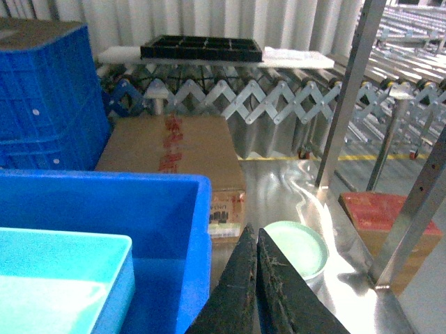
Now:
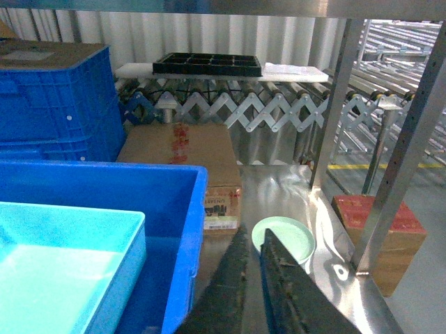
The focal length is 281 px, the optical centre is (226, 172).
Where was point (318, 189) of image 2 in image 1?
[325, 187]
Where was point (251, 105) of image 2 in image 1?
[252, 94]
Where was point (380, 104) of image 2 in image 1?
[391, 93]
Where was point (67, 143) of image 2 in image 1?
[35, 143]
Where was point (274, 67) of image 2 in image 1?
[275, 51]
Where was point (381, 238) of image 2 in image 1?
[407, 250]
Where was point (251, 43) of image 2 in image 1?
[249, 25]
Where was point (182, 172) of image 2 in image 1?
[180, 184]
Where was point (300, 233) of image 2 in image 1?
[311, 240]
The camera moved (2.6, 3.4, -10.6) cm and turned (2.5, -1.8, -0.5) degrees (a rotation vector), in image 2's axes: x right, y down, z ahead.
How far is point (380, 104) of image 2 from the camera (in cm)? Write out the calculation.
Match in image 1: (391, 93)
Lens distortion: small
Corrected for the turn = (391, 93) rotated by (-2.5, 1.8, 0.5) degrees = (402, 106)
Parallax in x = 402 − 380 = 22 px
Pixels from centre = 402 − 226 = 176 px
Depth = (focal length × move right − pixels from centre × move ahead) ÷ parallax = (281 × 2.6 − 176 × (-10.6)) ÷ 22 = (730.6 − (-1865.6)) ÷ 22 = 2596.2 ÷ 22 = 118.0 cm
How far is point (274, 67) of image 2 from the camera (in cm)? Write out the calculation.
Match in image 1: (275, 51)
Lens distortion: small
Corrected for the turn = (275, 51) rotated by (-2.5, 1.8, 0.5) degrees = (284, 65)
Parallax in x = 284 − 274 = 10 px
Pixels from centre = 284 − 226 = 58 px
Depth = (focal length × move right − pixels from centre × move ahead) ÷ parallax = (281 × 2.6 − 58 × (-10.6)) ÷ 10 = (730.6 − (-614.8)) ÷ 10 = 1345.4 ÷ 10 = 134.5 cm
